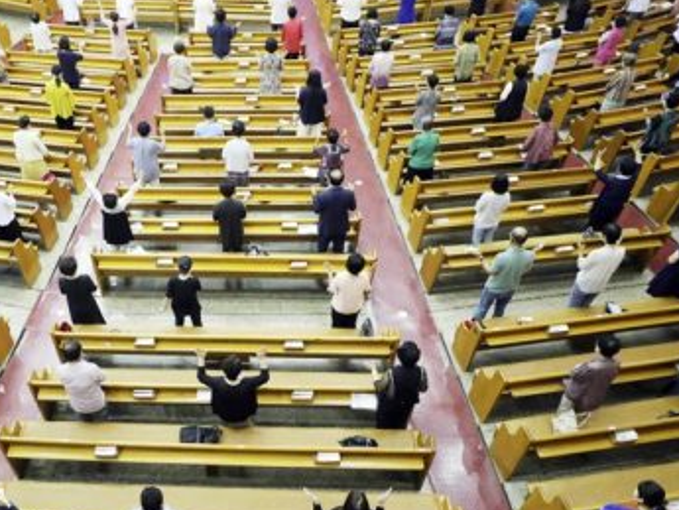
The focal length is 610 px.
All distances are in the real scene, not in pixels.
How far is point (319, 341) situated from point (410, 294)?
2029mm

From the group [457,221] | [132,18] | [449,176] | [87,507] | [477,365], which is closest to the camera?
[87,507]

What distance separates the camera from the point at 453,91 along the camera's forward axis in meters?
11.8

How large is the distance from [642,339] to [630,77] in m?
4.91

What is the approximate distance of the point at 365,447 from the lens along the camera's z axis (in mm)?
5605

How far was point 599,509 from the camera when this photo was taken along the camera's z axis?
5.46m

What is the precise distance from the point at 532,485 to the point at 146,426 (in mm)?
3664

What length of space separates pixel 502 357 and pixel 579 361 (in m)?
0.96

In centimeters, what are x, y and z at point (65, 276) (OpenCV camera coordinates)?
(-287, 22, 602)

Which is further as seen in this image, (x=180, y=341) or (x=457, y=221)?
(x=457, y=221)

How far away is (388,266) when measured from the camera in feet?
28.8

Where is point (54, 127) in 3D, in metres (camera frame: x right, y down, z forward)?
(-5.03, -2.26, 10.28)

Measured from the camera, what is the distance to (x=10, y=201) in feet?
24.2

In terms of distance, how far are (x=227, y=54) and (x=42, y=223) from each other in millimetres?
6248

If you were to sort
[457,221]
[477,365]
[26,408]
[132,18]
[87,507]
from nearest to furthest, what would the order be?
[87,507], [26,408], [477,365], [457,221], [132,18]

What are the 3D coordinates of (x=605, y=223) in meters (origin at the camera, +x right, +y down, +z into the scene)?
(3.37, -0.35, 8.99)

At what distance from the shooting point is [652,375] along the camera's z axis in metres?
7.02

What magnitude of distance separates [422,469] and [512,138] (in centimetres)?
677

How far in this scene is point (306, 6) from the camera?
17.1 metres

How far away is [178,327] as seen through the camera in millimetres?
6763

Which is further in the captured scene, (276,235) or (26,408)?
(276,235)

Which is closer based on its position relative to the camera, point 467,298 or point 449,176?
point 467,298

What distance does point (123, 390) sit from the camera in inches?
235
